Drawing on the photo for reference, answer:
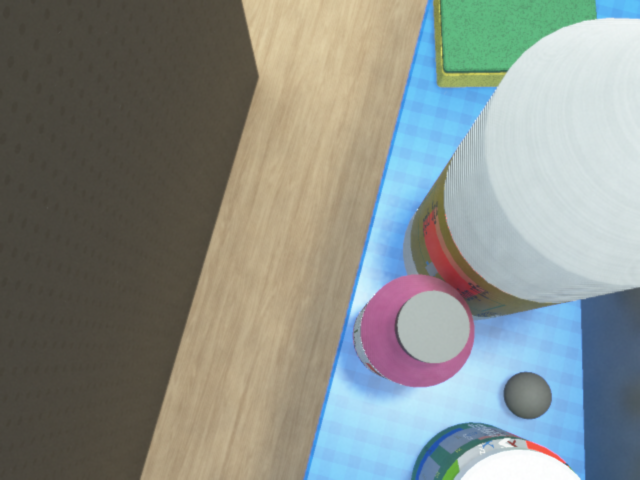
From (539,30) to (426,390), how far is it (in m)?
0.238

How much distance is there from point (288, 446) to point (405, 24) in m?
0.840

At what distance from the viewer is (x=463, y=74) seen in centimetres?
44.9

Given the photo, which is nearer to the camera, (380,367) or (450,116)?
(380,367)

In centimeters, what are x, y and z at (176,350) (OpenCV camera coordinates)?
(-26.0, 20.0, 127.8)

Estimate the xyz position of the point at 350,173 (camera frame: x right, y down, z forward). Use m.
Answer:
(0.058, -0.127, 1.347)

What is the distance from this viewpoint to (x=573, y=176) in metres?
0.197

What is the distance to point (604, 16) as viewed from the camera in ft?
1.573

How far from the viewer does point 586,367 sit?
0.435m

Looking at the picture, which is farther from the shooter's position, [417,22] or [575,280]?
[417,22]

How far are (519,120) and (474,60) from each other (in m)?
0.245

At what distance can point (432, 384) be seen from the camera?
0.333 metres

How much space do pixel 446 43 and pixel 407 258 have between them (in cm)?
13.8

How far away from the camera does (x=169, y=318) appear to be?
115.6cm

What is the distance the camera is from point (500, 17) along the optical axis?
447 mm

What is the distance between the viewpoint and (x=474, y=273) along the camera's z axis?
30.0cm

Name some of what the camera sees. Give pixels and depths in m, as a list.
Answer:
- ball (527, 395): 0.412 m

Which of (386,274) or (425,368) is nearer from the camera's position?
(425,368)
